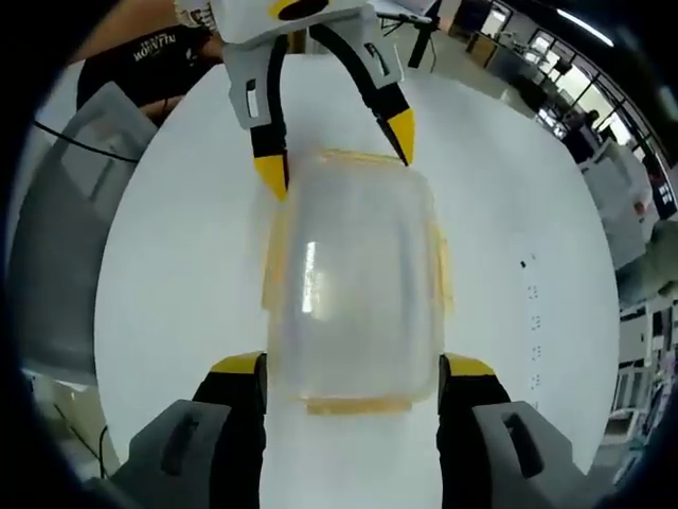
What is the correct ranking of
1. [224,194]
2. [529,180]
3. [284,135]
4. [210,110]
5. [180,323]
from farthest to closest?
[529,180], [210,110], [224,194], [180,323], [284,135]

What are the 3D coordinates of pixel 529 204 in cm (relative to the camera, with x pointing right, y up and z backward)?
(30.9, 9.3, -28.3)

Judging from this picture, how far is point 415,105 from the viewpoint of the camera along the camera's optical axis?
316 mm

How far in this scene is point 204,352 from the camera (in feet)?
0.54

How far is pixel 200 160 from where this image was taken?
22.8cm

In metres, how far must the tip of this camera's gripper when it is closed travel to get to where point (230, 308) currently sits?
0.13

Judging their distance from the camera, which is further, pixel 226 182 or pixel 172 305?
pixel 226 182

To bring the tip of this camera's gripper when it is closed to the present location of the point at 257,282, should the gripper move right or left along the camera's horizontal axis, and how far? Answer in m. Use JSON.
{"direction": "left", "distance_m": 0.093}

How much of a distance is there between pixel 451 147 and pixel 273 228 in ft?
0.92

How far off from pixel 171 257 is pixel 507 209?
0.44 metres

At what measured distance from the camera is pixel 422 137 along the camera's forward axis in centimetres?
28.5

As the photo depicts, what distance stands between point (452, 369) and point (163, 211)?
1.030 ft

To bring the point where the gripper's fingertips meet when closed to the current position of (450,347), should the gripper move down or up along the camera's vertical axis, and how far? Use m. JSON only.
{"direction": "down", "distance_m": 0.033}

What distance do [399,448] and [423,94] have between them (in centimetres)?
54.5

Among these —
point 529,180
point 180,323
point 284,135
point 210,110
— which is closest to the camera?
point 284,135

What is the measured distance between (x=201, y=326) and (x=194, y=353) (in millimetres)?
29

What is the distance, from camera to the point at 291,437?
15.1 centimetres

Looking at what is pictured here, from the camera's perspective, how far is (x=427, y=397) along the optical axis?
17.2 cm

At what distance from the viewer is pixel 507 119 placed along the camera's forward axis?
38.8 centimetres

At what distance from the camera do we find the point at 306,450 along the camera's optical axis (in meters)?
0.15

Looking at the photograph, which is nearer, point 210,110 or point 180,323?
point 180,323

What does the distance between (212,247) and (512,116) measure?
745 millimetres

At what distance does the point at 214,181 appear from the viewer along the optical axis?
0.722ft

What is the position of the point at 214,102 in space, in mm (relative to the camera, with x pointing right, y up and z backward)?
(-234, 275, -271)

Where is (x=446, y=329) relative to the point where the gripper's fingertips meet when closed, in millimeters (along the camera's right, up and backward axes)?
(86, -15, -73)

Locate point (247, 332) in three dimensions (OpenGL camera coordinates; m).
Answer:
(-0.089, -0.065, -0.178)
